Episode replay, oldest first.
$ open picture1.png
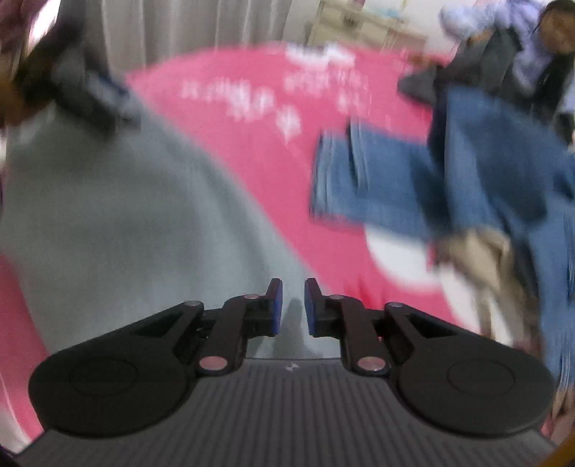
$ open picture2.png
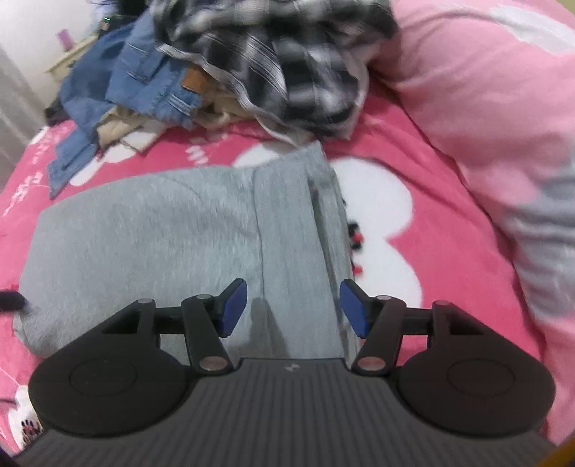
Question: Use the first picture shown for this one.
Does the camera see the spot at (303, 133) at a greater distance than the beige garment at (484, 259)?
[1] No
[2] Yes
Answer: [2]

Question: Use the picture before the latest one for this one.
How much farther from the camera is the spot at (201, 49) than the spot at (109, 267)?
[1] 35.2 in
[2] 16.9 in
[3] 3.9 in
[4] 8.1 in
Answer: [1]

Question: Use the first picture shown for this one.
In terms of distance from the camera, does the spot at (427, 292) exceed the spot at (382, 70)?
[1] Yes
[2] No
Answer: [2]

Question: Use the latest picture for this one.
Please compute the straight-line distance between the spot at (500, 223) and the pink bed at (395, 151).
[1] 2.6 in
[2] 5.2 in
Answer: [2]

